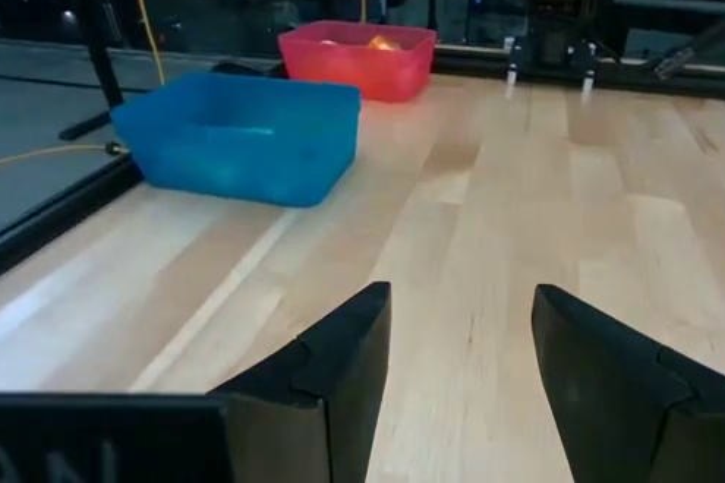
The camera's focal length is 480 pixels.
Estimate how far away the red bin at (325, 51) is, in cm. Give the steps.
Real size ≈ 19.7 cm
Opposite edges: (281, 54), (429, 67)
Size in the image = √((429 − 281)² + (67 − 54)²) = 149 px
Distance from the camera = focal length × real size ÷ size in the image = 480 × 19.7 ÷ 149 = 63.5 cm
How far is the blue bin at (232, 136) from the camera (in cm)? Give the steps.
Real size ≈ 19.9 cm
Opposite edges: (115, 125), (355, 149)
Size in the image = √((355 − 115)² + (149 − 125)²) = 241 px
Distance from the camera = focal length × real size ÷ size in the image = 480 × 19.9 ÷ 241 = 39.6 cm
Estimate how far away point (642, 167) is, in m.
0.475
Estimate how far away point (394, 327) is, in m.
0.289
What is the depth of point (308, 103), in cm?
47.1
